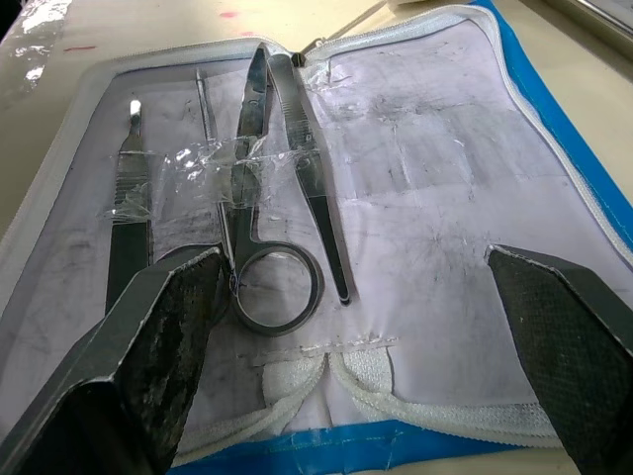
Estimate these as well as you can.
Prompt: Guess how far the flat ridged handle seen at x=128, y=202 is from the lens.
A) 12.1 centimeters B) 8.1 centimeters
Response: A

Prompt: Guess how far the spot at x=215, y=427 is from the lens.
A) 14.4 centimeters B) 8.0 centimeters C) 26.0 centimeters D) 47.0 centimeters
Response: B

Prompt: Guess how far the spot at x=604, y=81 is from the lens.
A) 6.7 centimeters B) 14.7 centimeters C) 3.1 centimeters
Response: B

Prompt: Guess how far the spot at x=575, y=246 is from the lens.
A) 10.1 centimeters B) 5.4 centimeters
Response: A

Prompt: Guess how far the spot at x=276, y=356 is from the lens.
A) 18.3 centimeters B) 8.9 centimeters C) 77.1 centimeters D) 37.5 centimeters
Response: B

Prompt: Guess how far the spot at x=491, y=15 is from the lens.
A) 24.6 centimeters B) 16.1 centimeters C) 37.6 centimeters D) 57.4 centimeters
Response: B

